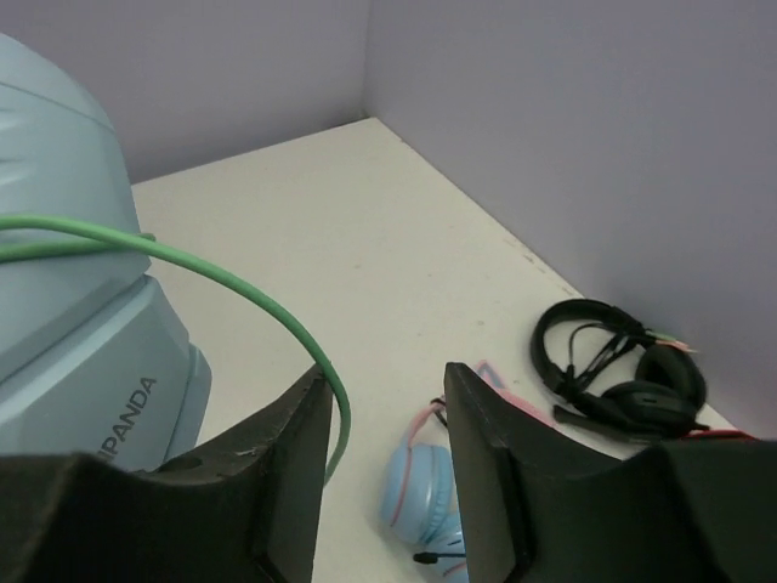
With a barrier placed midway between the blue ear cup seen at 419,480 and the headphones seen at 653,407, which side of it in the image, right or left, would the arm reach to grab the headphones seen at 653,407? Right
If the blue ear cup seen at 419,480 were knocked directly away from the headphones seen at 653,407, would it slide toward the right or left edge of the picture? Left
